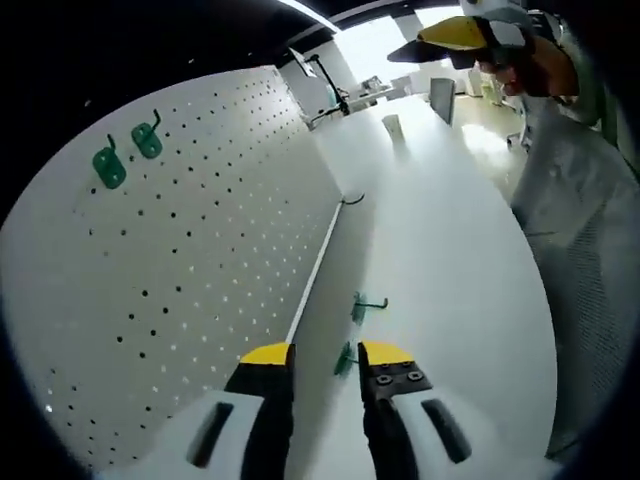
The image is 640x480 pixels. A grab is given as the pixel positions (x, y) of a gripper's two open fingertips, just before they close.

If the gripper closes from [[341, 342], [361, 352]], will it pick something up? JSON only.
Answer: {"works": true}

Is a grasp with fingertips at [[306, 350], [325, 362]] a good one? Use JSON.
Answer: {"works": false, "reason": "misses"}

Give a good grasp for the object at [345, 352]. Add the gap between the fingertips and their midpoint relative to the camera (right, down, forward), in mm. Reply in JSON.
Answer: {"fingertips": [[335, 355], [357, 367]], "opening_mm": 35, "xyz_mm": [26, 138, 225]}

